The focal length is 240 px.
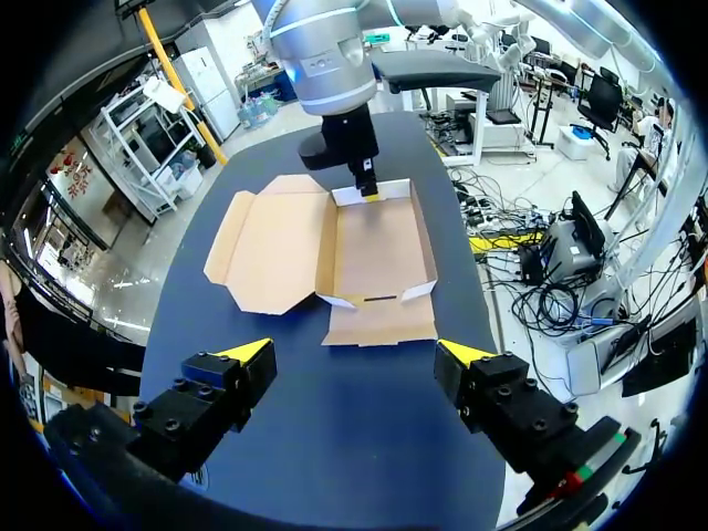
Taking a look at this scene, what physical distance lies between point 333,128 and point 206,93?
424.5cm

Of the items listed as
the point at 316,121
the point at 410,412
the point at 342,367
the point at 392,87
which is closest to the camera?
the point at 410,412

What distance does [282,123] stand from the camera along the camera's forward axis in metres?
2.876

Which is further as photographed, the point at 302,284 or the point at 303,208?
the point at 303,208

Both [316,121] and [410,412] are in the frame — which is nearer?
[410,412]

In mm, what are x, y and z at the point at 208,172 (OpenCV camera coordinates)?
(-2066, -1228, 2641)

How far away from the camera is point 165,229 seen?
216.5 centimetres

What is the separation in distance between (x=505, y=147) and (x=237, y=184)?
6.109 feet

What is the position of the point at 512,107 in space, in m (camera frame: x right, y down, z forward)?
(1.319, -1.276, 1.317)

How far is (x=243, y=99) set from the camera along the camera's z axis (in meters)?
3.395

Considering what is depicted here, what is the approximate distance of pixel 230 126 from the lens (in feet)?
10.906

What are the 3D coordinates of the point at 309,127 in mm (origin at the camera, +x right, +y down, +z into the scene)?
(-156, -442, 684)

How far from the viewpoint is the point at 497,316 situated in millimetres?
869

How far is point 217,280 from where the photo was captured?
0.283 metres

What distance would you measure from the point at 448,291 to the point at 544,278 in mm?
940

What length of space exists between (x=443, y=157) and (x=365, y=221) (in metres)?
1.454

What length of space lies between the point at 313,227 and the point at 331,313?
0.130 meters

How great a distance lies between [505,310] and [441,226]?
76.3cm

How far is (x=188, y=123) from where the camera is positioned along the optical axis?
239.9cm

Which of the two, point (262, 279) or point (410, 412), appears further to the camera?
point (262, 279)

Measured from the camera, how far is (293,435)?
0.757 feet

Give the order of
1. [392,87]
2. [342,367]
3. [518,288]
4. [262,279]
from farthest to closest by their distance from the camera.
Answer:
[392,87], [518,288], [262,279], [342,367]

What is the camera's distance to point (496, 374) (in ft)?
0.221
